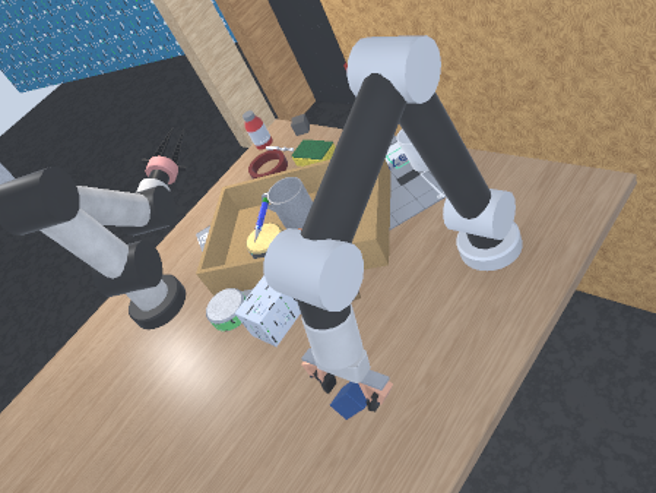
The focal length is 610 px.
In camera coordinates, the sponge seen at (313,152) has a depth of 4.6 feet.
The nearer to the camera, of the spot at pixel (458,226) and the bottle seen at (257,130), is the spot at pixel (458,226).
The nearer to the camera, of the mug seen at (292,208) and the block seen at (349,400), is the block.
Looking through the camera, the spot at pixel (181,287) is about 4.3 feet away.
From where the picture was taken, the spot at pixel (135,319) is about 4.2 feet away.
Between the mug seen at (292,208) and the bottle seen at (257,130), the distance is 1.2 feet.
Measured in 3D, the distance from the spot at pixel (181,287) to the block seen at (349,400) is 2.0 feet.
